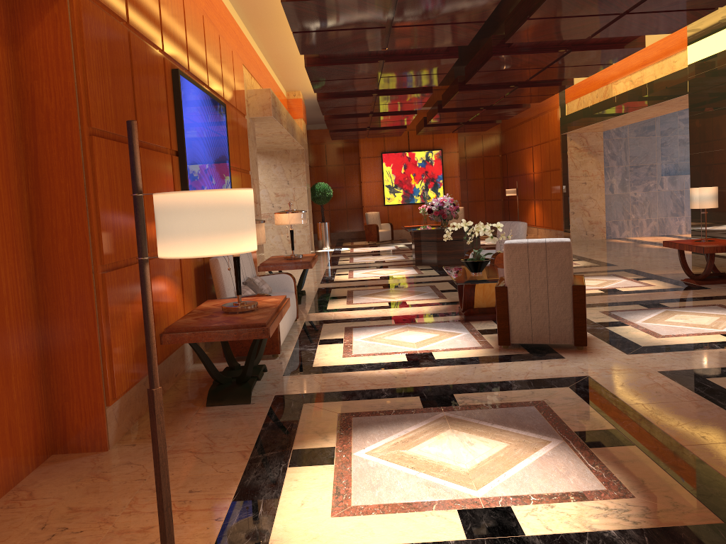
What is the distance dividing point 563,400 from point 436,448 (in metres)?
1.12

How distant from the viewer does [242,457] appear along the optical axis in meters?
3.47

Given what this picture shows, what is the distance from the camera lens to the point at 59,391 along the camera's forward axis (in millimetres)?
3650

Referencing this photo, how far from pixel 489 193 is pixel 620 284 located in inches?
566

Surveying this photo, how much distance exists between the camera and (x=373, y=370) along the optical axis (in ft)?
16.7

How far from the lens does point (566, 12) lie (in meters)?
6.84

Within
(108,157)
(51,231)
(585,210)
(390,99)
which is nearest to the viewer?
(51,231)

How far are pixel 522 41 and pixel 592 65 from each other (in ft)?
8.18

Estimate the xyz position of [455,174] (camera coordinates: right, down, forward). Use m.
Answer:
(3.03, -2.37, 20.57)

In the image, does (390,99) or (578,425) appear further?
(390,99)

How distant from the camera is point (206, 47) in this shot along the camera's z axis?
675cm

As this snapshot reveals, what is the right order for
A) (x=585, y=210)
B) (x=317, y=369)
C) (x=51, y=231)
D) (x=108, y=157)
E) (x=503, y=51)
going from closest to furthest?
(x=51, y=231)
(x=108, y=157)
(x=317, y=369)
(x=503, y=51)
(x=585, y=210)

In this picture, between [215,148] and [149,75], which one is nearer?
[149,75]

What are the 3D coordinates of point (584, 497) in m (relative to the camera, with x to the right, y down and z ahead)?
(0.99, 1.12, 2.80)

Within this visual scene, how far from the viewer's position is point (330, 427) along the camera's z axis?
12.6ft

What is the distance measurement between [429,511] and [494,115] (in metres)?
14.1

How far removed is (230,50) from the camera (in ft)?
26.6

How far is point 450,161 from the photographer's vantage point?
2054 cm

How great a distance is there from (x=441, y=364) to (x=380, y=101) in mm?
8177

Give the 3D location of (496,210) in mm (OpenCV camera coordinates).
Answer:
(4865, -1344, 22872)

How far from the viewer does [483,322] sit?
21.9 feet

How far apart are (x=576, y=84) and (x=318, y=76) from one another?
801cm

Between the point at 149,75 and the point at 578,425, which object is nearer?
the point at 578,425
